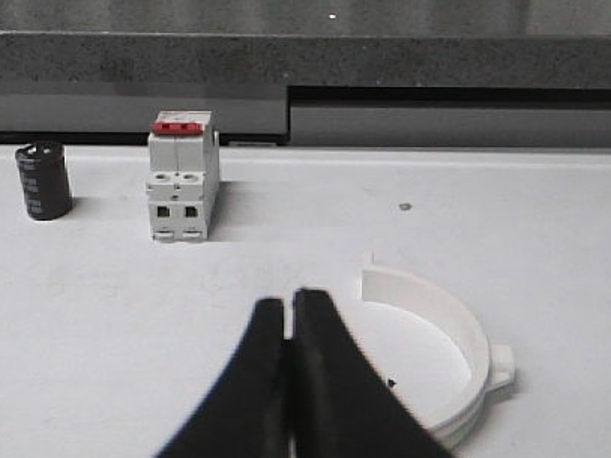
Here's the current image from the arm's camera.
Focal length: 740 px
How far does the white breaker lie from the point of view of this shot?

0.461 metres.

Give an estimate of the overall length of the black cylinder.

0.051 metres.

Please report the distance between the lens and the black cylinder.

0.477 metres.

